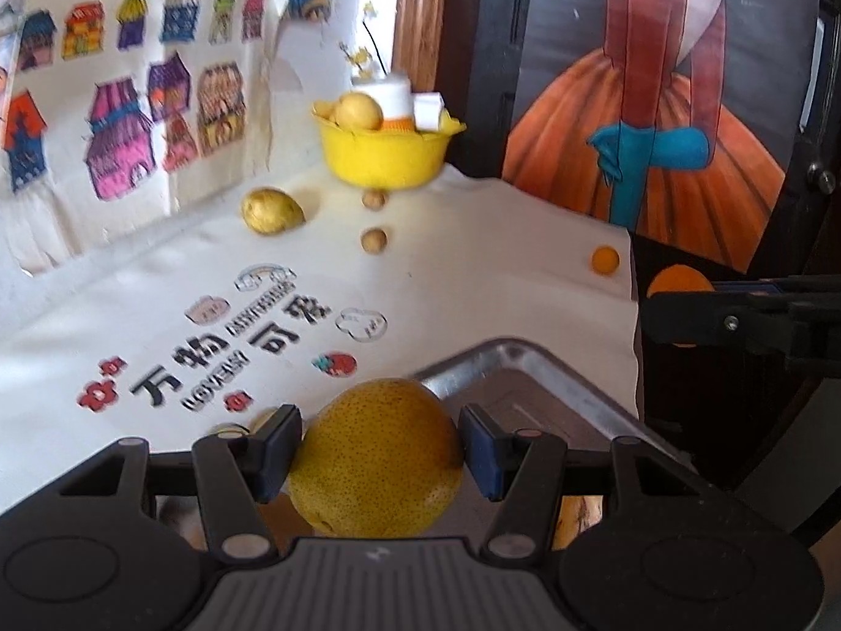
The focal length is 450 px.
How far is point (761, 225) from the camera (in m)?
0.688
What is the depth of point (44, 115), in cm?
27.3
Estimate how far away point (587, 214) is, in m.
0.866
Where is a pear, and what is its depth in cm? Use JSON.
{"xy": [377, 458], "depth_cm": 12.3}
